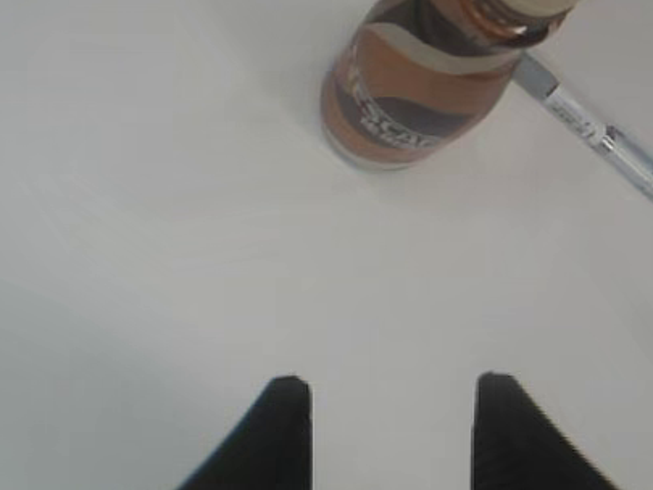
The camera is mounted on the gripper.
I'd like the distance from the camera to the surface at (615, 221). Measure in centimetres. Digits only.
38.0
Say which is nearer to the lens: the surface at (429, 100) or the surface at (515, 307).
surface at (429, 100)
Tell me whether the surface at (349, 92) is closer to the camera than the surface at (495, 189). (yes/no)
yes
